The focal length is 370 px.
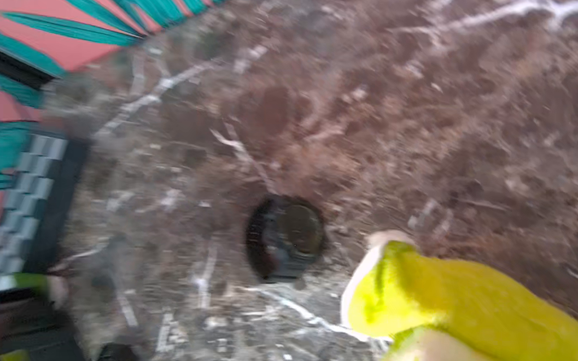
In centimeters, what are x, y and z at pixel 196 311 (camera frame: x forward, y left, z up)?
(39.9, 9.1, -12.7)

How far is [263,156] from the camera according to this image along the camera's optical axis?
40.3 centimetres

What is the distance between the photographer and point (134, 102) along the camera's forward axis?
0.587 m

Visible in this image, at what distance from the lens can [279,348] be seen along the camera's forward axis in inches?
12.75

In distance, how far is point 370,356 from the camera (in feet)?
0.884

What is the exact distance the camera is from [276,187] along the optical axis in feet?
1.242

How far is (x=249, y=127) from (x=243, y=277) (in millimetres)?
152

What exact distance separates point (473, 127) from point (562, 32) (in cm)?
8.9

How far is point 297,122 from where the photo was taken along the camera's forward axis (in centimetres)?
38.6

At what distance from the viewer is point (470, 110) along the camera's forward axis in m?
0.275

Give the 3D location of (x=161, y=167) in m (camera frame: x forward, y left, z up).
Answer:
(0.507, 0.152, 0.013)

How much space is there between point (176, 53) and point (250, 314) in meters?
0.358

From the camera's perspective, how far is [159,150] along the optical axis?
519mm

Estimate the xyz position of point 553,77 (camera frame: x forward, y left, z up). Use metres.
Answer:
(0.242, -0.193, 0.071)

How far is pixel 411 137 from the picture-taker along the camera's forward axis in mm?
301

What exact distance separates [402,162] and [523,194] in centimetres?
9.9

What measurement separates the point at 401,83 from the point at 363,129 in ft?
0.164

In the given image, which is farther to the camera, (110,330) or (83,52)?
(83,52)

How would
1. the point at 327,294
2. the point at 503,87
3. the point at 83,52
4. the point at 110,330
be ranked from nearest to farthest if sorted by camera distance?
the point at 503,87 < the point at 327,294 < the point at 110,330 < the point at 83,52

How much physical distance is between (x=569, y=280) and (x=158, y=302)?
40.3 centimetres

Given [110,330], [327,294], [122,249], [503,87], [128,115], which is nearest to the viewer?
[503,87]

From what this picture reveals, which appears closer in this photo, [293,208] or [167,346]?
[293,208]

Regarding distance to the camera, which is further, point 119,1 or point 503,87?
point 119,1
